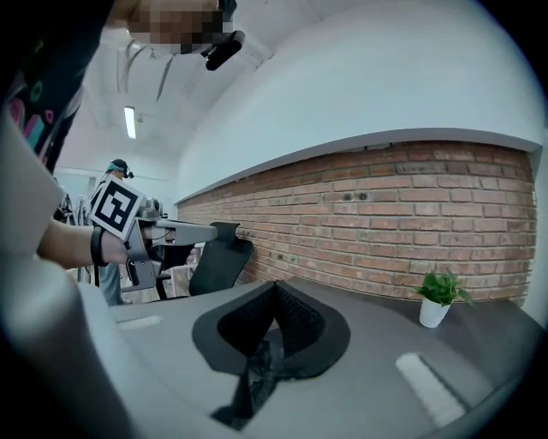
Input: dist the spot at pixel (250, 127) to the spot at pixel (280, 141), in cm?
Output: ~38.4cm
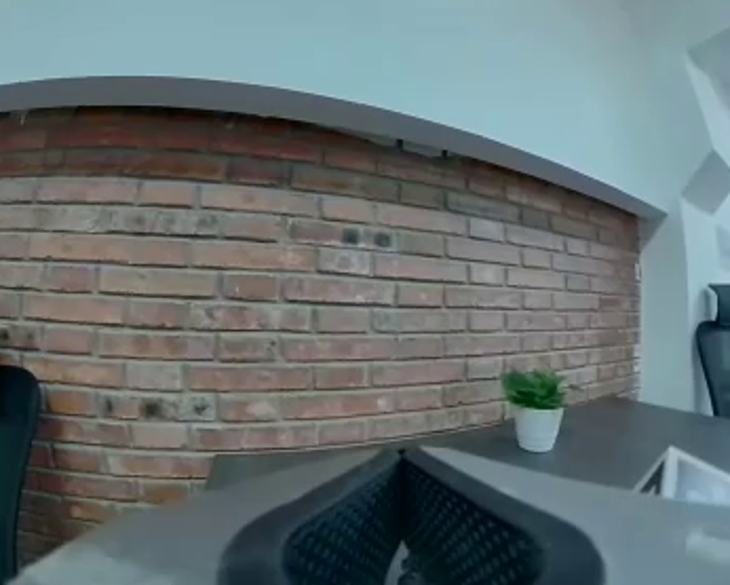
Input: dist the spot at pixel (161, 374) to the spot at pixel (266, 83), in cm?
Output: ~55.0cm
